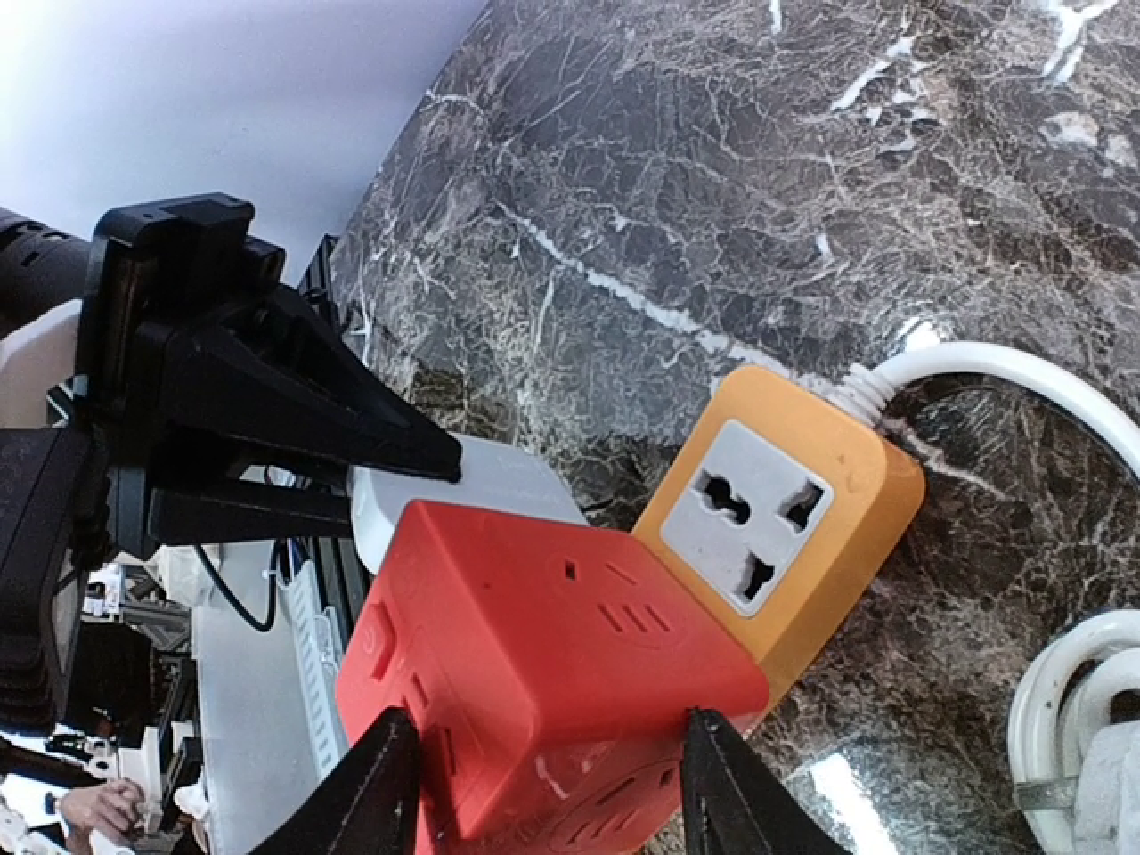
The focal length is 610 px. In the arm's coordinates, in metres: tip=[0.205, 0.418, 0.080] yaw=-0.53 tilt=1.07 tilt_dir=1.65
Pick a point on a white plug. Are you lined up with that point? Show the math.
White plug: at (508, 480)
Where the gripper would land, going straight down: (555, 739)
Error right in the image ≈ -0.051 m
Error up in the image ≈ 0.062 m
Image right, in the arm's axes = (cos(yaw), sin(yaw)) = (cos(-0.53), sin(-0.53)) = (0.863, -0.506)
Image up, in the arm's axes = (-sin(yaw), cos(yaw)) = (0.506, 0.863)
Move = error right * image right + error up * image up = -0.051 * (0.863, -0.506) + 0.062 * (0.506, 0.863) = (-0.013, 0.079) m
Goal = tip + move = (0.205, 0.418) + (-0.013, 0.079) = (0.192, 0.497) m
Distance to move = sqrt((-0.013)^2 + 0.079^2) = 0.080 m
Lined up (within 0.02 m)? 0.080 >= 0.02, so no
